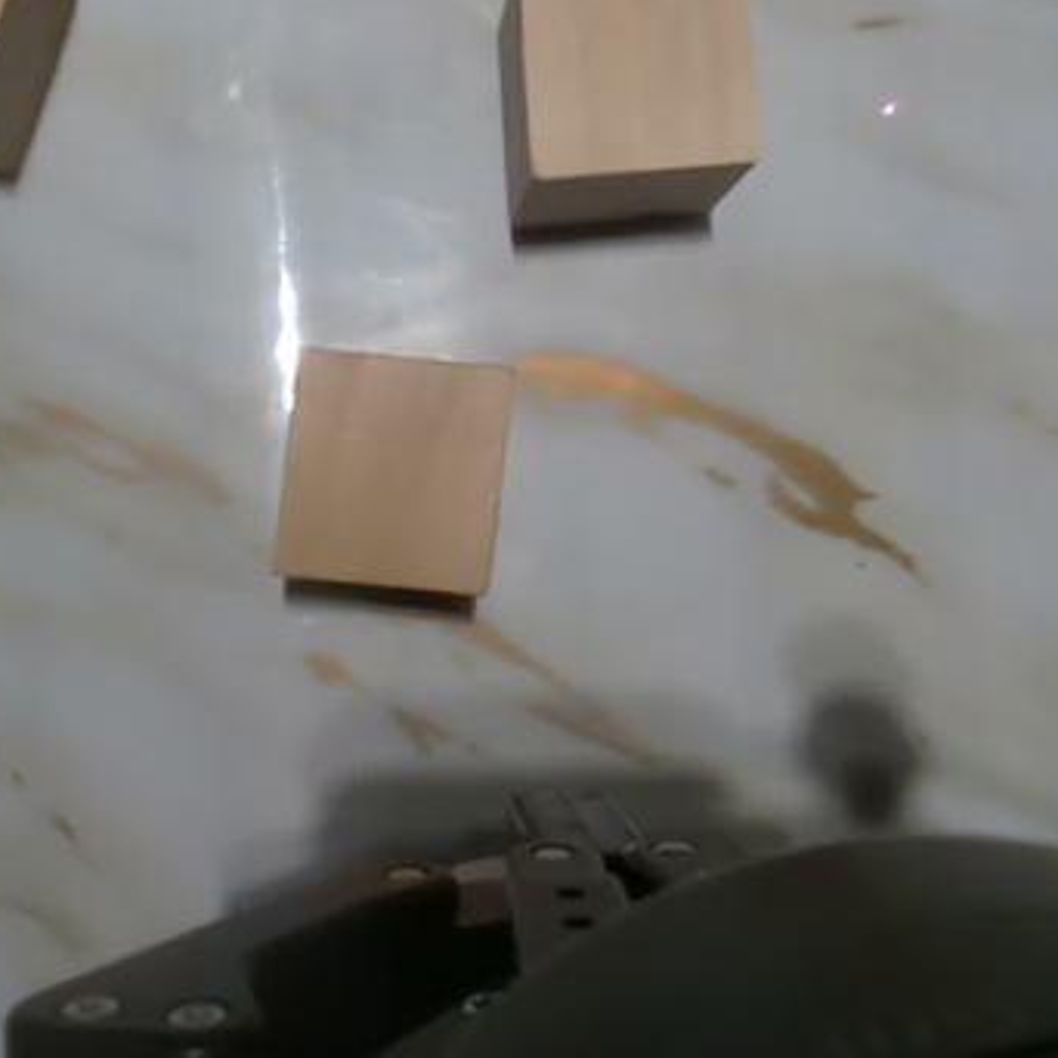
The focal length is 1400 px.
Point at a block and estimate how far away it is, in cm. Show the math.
Pixel: (397, 419)
Edges: (382, 585), (405, 360)
Apparent span = sqrt((405 - 382)**2 + (585 - 360)**2) = 226 px
Real span ~ 4.8 cm
Depth = focal length * real span / apparent span = 1400 * 4.8 / 226 = 29.7 cm
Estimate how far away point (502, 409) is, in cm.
29.8
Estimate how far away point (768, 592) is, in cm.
34.5
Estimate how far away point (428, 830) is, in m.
0.345
